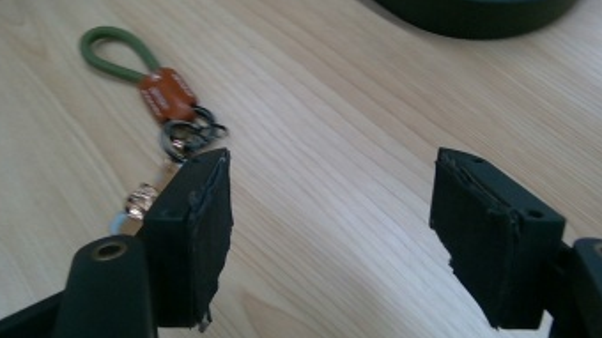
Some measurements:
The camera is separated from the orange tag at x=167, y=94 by 21.7 cm.
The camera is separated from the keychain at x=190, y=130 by 21.0 cm.
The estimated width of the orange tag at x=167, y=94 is 2.5 cm.
